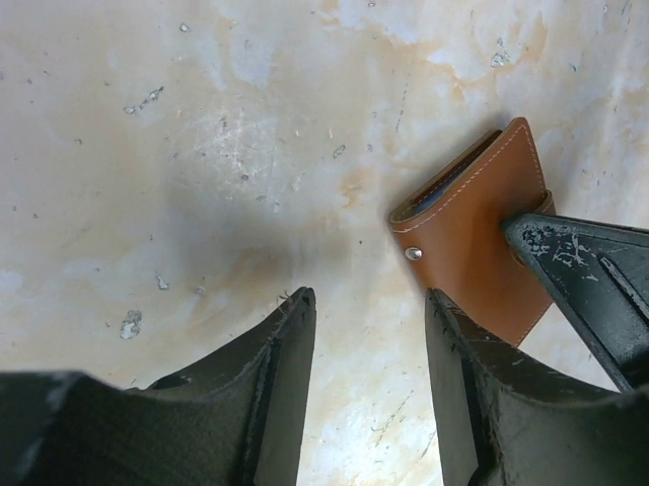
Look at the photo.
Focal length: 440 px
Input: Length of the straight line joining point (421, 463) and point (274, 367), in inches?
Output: Best guess: 7.4 in.
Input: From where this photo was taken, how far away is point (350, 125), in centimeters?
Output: 15.3 cm or so.
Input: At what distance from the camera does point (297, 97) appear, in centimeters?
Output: Point (297, 97) sits about 14.1 cm away.
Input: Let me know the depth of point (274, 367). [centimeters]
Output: That's 8.6 cm.
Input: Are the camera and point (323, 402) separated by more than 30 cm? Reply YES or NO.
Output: NO
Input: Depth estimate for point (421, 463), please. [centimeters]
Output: Depth: 23.4 cm.
